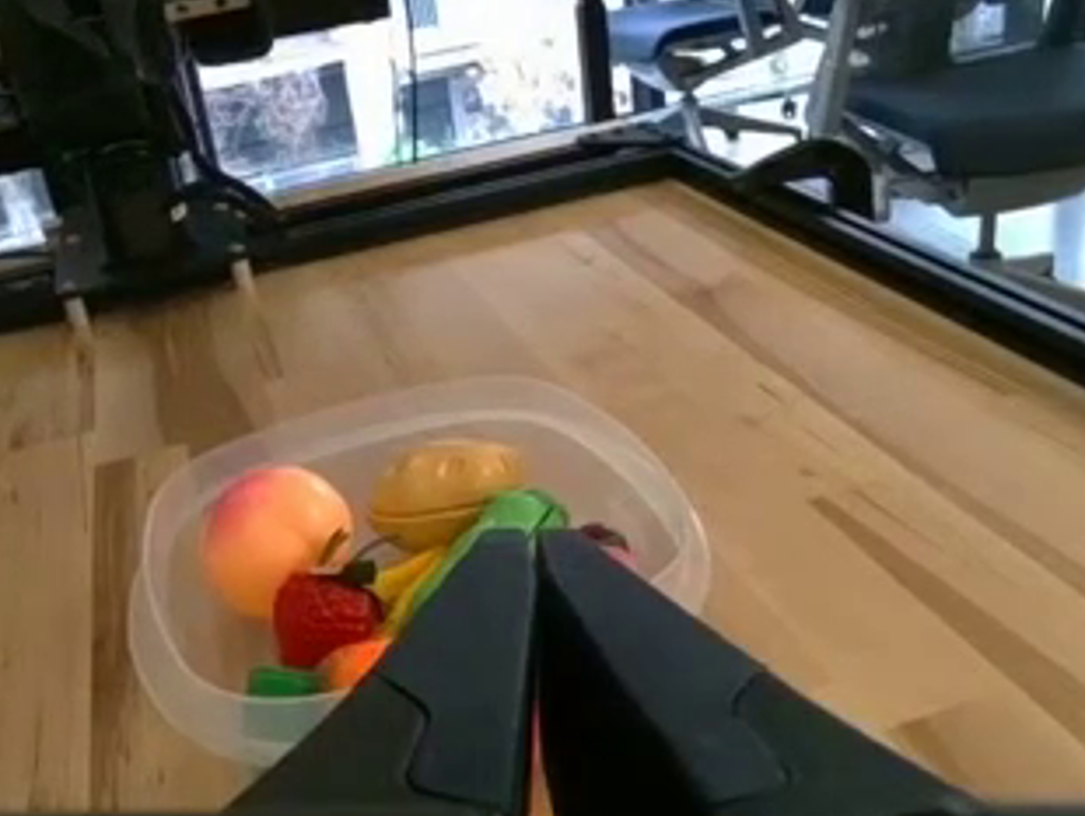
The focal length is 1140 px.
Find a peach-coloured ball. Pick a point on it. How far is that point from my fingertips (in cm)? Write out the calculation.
Where the fingertips would meet: at (537, 581), depth ≈ 10.9 cm
Peach-coloured ball: at (281, 527), depth ≈ 38.4 cm
Ahead = object depth − fingertip depth = 38.4 − 10.9 = 27.5 cm
Right of the fingertips ≈ -6.0 cm
Down from the fingertips ≈ 2.8 cm
Straight-line distance = √(ahead² + right² + down²) = √(27.5² + (-6.0)² + 2.8²) = 28.3 cm
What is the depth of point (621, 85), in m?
3.50
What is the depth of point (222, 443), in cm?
55.8
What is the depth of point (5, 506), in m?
0.53
